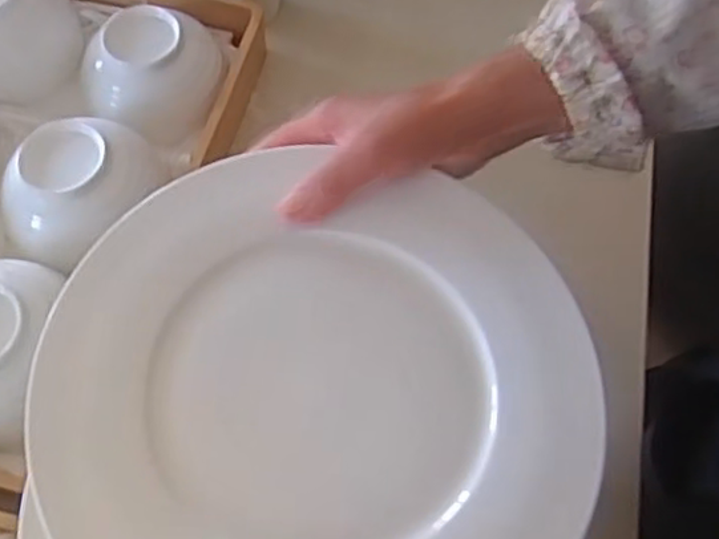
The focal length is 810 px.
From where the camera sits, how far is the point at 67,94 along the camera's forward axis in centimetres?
65.7

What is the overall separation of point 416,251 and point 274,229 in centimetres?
7.2

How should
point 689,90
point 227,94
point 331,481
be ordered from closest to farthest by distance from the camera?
point 331,481, point 689,90, point 227,94

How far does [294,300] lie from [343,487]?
0.093 metres

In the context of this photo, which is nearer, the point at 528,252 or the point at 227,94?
the point at 528,252

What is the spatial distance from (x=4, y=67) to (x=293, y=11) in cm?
24.2

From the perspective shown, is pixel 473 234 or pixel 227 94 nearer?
pixel 473 234

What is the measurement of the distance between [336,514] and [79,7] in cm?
52.3

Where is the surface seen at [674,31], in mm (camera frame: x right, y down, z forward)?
(149, -113, 382)

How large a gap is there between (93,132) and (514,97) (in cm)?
29.1

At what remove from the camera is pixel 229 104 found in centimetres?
62.4

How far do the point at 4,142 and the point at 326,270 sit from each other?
0.356 meters

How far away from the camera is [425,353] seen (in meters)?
0.388

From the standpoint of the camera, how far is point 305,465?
36.5cm

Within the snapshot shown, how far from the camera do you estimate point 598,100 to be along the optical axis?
396mm

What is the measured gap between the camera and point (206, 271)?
1.311 ft

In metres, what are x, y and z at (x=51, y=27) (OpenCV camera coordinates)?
(-0.253, -0.199, 0.660)

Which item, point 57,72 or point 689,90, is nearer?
point 689,90

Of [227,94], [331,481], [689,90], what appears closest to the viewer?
[331,481]

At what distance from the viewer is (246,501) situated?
35.5 cm

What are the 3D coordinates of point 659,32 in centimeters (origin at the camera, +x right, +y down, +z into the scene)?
(14.3, -11.3, 38.3)

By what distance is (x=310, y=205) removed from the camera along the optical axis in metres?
0.395

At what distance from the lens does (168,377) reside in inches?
15.05
